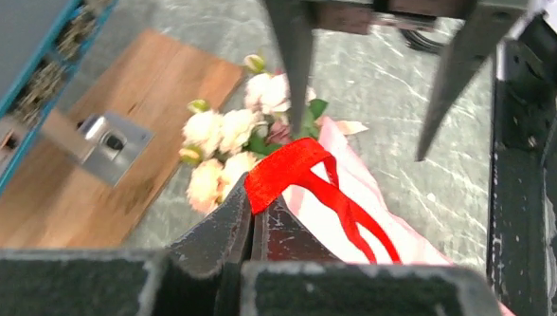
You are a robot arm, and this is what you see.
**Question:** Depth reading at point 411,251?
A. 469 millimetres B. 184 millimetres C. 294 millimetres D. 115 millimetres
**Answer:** A.

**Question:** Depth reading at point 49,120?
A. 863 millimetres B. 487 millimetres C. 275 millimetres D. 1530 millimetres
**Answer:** B.

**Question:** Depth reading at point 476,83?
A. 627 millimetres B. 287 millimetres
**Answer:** A.

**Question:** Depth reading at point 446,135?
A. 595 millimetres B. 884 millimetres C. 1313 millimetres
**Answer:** A.

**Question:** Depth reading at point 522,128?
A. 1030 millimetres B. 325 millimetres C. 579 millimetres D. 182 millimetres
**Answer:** C.

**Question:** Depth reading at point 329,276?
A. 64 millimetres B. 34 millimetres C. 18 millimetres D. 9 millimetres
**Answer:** B.

